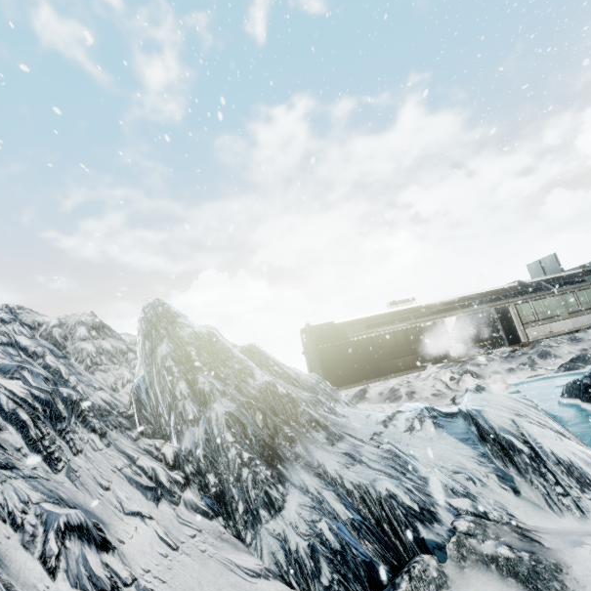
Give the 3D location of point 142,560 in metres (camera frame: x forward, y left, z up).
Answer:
(3.30, 1.60, -2.76)

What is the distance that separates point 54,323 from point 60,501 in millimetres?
6666

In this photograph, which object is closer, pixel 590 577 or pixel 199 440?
pixel 590 577

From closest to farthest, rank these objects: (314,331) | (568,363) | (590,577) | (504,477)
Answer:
1. (590,577)
2. (504,477)
3. (568,363)
4. (314,331)

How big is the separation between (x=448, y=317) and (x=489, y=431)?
1706 cm

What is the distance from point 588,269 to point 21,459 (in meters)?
36.5

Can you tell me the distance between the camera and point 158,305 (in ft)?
26.7

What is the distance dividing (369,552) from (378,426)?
320cm

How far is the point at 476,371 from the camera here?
15687 mm

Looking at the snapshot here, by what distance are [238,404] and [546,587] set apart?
4521 mm

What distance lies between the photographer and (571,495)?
14.3 feet

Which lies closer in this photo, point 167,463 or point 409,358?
point 167,463

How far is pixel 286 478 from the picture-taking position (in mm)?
4755

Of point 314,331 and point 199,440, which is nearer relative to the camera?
point 199,440

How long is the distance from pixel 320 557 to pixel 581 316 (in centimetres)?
2713

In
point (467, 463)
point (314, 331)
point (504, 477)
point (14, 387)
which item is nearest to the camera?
point (14, 387)

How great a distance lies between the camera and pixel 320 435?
213 inches

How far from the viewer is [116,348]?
888 cm

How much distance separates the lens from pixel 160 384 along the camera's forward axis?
6653 mm

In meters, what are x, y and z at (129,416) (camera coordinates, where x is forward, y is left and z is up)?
(6.85, 3.60, -2.64)

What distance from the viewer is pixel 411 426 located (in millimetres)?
6608

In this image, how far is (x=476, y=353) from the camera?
21034 millimetres

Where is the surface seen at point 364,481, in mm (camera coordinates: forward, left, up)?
(4456, -988, -2647)
